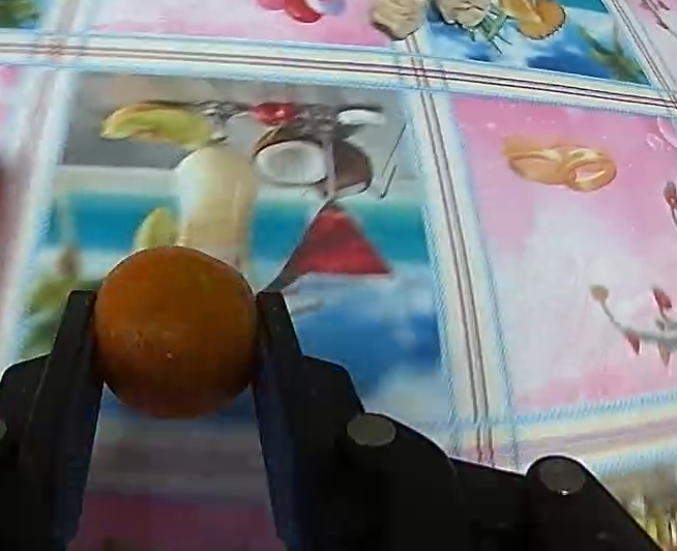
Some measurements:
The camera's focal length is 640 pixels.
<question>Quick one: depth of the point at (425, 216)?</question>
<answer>8.0 in</answer>
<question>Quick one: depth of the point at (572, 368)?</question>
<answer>7.5 in</answer>
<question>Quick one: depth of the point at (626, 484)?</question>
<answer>6.9 in</answer>
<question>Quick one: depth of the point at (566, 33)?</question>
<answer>10.8 in</answer>
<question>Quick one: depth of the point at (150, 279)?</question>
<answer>4.0 in</answer>
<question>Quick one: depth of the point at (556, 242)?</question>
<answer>8.3 in</answer>
